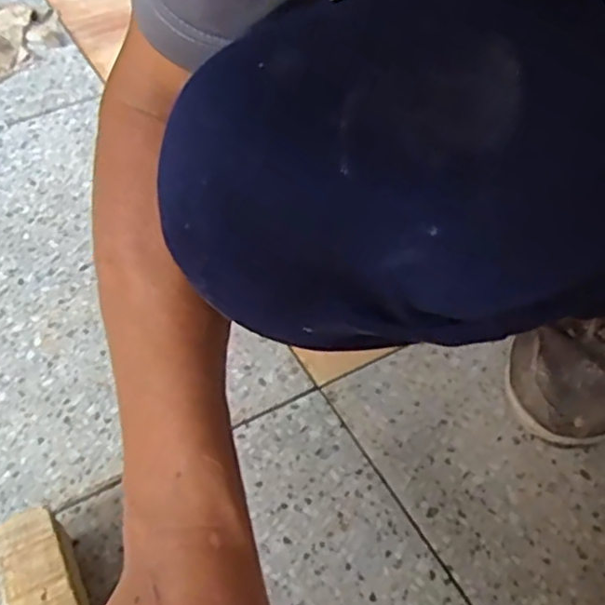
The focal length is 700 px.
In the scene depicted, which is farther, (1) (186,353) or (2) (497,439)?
(2) (497,439)

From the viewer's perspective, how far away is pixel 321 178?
0.24 m

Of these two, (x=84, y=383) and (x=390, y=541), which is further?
(x=84, y=383)

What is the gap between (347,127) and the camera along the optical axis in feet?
0.78

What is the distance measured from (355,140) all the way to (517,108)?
0.07m

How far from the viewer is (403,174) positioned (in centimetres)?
24.6

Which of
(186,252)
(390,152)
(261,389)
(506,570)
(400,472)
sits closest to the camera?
(390,152)

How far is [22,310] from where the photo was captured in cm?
61.4

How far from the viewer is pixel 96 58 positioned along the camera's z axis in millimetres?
902

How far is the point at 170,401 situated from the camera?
322 mm

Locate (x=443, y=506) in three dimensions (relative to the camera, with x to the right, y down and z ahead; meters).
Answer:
(0.098, 0.143, 0.490)

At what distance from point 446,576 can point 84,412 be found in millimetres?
294

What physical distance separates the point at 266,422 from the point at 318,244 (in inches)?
12.19

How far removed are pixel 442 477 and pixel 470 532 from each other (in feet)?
0.14

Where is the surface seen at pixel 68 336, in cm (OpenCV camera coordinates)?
(-20.2, 2.9, 59.4)

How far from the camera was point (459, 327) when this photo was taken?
0.991 ft

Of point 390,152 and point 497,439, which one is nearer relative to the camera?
point 390,152

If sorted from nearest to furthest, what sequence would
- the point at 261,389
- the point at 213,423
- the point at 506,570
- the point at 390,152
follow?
the point at 390,152 < the point at 213,423 < the point at 506,570 < the point at 261,389

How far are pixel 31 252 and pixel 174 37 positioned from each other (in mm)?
395

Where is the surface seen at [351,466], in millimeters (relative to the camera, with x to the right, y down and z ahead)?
(36, 120, 511)

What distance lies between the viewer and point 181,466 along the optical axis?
1.025ft

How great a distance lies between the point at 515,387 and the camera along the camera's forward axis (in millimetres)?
528

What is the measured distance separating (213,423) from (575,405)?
0.950 feet
